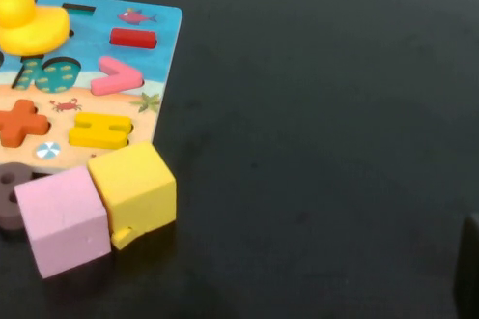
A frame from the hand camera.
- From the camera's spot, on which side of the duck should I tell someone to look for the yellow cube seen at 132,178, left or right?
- right
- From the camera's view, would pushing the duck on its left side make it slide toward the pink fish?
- yes
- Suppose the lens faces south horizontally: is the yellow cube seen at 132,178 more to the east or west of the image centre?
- east
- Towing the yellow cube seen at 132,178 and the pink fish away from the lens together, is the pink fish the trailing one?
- no
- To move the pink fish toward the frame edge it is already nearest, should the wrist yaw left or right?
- right
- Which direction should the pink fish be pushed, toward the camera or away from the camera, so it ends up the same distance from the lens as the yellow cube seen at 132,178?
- toward the camera
